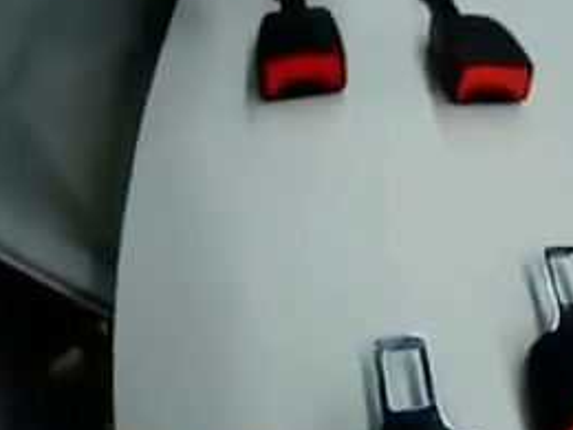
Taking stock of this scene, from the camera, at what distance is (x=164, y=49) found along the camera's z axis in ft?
1.067

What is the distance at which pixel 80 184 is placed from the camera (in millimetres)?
259

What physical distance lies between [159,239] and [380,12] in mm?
229

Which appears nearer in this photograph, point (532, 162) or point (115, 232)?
point (532, 162)

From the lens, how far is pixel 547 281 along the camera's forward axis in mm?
184

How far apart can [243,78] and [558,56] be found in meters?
0.223

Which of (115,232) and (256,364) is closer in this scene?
(256,364)

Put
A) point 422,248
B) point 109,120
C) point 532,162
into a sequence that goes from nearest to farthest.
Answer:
point 422,248, point 532,162, point 109,120

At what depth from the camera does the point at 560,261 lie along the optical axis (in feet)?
0.601

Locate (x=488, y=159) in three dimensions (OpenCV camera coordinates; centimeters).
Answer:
(10.7, -3.1, 23.3)

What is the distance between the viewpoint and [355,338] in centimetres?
18.8

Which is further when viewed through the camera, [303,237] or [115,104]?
[115,104]

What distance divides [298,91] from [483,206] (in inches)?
4.89

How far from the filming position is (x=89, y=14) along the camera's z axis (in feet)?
1.023

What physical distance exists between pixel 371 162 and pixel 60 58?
215 millimetres

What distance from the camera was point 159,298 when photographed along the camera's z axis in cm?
21.1

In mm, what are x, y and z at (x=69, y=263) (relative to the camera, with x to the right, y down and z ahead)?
(-114, 22, 224)

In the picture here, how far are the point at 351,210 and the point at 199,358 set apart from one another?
0.099 m

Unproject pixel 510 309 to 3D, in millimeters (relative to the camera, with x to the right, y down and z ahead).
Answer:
(97, 41, 185)

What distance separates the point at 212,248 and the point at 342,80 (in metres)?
0.122

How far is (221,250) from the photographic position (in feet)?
0.723

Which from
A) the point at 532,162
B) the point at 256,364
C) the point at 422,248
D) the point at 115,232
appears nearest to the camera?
the point at 256,364

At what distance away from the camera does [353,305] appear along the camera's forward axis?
19.6 centimetres
